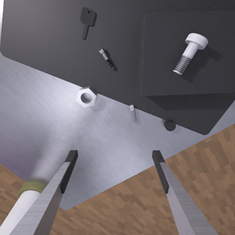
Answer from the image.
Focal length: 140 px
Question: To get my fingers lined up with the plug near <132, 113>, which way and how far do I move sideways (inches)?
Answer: Right by 1.6 inches.

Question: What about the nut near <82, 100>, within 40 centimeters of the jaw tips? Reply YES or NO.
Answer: YES.

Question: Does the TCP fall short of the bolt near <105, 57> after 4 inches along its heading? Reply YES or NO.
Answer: YES.

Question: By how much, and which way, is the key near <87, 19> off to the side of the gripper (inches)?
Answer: Left by 2.0 inches.

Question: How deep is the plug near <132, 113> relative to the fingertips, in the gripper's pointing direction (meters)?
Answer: Around 0.200 meters.

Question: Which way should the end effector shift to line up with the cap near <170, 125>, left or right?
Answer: Right.

